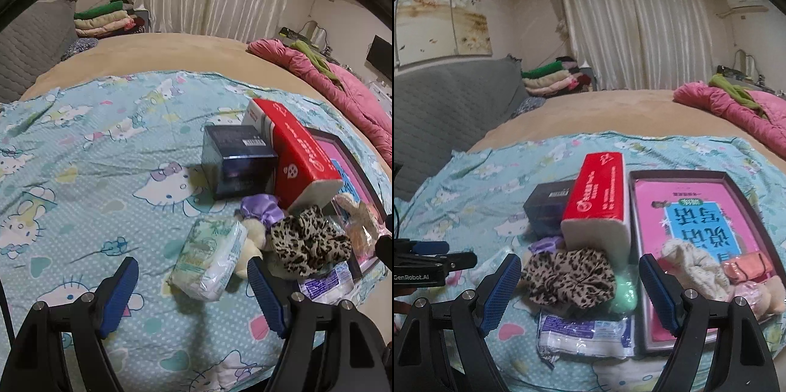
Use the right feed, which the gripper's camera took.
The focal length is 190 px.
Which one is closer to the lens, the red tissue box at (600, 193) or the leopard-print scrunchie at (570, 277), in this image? leopard-print scrunchie
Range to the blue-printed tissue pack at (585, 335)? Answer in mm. 145
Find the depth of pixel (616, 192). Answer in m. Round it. 0.23
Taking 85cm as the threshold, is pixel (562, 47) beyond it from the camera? yep
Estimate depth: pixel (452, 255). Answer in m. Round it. 0.15
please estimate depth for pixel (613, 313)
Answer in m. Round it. 0.17
